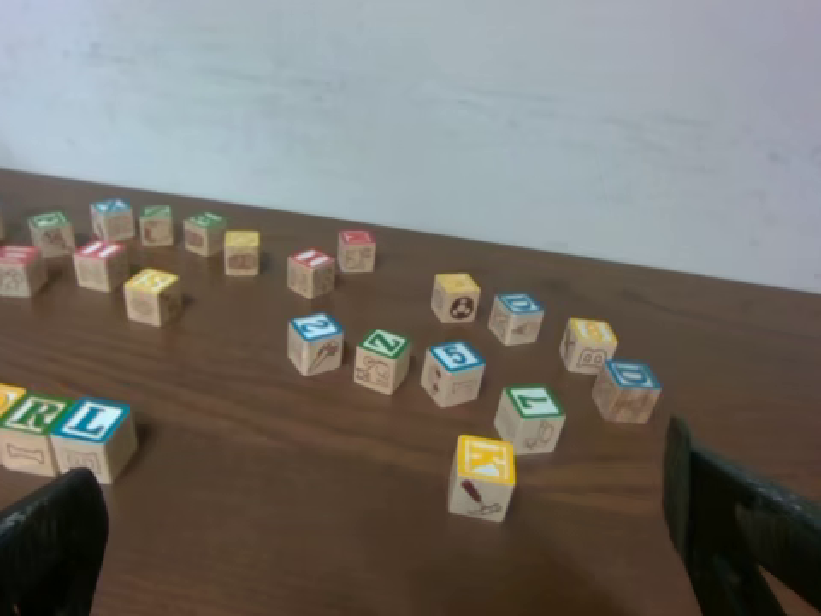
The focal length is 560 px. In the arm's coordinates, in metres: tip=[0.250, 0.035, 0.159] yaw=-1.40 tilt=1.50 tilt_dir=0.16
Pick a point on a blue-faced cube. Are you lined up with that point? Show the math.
Blue-faced cube: pixel (628, 385)
Where the gripper would land, going straight down: below the picture
Error right in the picture ≈ 0.181 m
Error up in the picture ≈ 0.228 m
Picture right, in the arm's axes = (cos(yaw), sin(yaw)) = (cos(-1.40), sin(-1.40)) = (0.170, -0.985)
Picture up, in the arm's axes = (-sin(yaw), cos(yaw)) = (0.985, 0.170)
Move = error right × picture right + error up × picture up = 0.181 × (0.170, -0.985) + 0.228 × (0.985, 0.170) = (0.255, -0.140) m
New position = tip + move = (0.250, 0.035) + (0.255, -0.140) = (0.505, -0.105) m
Length of the move = √(0.255² + (-0.140)²) = 0.291 m
Lined up (within 0.02 m)? 0.291 ≥ 0.02, so no
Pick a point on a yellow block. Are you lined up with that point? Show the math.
Yellow block: pixel (484, 454)
Where the gripper would land, going straight down: below the picture
Error right in the picture ≈ 0.074 m
Error up in the picture ≈ 0.159 m
Picture right, in the arm's axes = (cos(yaw), sin(yaw)) = (cos(-1.40), sin(-1.40)) = (0.170, -0.985)
Picture up, in the arm's axes = (-sin(yaw), cos(yaw)) = (0.985, 0.170)
Move = error right × picture right + error up × picture up = 0.074 × (0.170, -0.985) + 0.159 × (0.985, 0.170) = (0.169, -0.046) m
New position = tip + move = (0.250, 0.035) + (0.169, -0.046) = (0.419, -0.011) m
Length of the move = √(0.169² + (-0.046)²) = 0.175 m
Lined up (within 0.02 m)? 0.175 ≥ 0.02, so no
